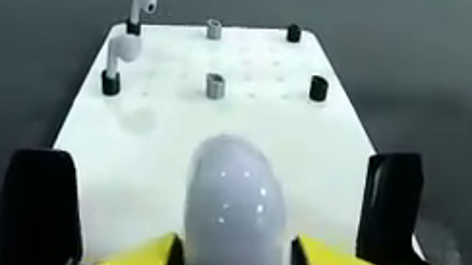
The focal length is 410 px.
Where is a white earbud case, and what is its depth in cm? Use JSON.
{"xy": [236, 213], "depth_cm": 8.3}
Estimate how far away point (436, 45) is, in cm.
34.5
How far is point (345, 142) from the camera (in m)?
0.203
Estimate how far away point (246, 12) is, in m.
0.374
